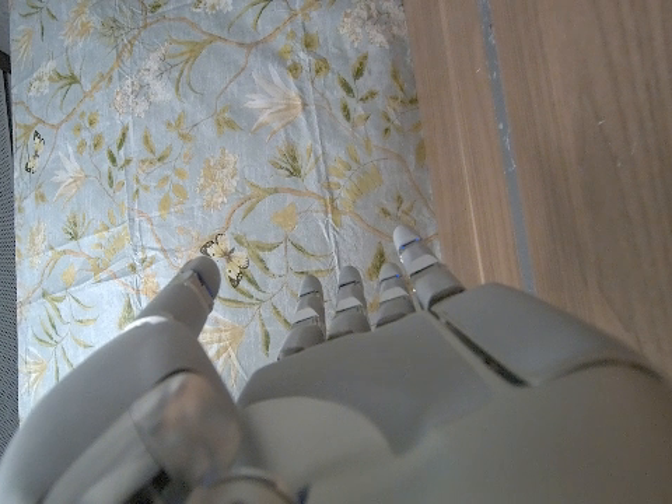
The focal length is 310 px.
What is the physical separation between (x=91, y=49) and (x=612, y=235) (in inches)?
32.78

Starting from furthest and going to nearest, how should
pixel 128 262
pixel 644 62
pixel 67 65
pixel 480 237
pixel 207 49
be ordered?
pixel 67 65
pixel 207 49
pixel 128 262
pixel 480 237
pixel 644 62

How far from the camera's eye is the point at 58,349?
0.517 m

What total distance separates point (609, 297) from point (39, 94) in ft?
3.121

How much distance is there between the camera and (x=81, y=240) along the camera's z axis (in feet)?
1.721

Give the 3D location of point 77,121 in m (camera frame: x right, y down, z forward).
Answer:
(-0.513, -0.239, 0.565)

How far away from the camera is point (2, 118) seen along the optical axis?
1.155m

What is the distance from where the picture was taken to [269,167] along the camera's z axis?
0.500m

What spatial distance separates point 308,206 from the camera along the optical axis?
0.495 metres

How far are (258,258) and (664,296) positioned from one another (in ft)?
1.369

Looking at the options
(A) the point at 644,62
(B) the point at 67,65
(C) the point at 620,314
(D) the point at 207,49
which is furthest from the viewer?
(B) the point at 67,65

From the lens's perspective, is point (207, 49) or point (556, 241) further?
point (207, 49)

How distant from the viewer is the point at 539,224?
0.802ft

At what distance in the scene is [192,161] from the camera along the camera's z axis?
0.503 m

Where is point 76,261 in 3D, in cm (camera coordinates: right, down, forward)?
(-48.2, 1.5, 52.3)

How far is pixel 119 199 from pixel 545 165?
1.953ft

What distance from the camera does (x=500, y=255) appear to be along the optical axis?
312 millimetres

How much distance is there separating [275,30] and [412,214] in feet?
1.225

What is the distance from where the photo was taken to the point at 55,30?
613mm

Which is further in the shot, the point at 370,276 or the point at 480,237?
the point at 370,276

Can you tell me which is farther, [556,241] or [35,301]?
[35,301]

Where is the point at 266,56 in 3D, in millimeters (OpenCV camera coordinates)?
(-121, -306, 530)

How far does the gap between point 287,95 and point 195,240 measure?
266 millimetres
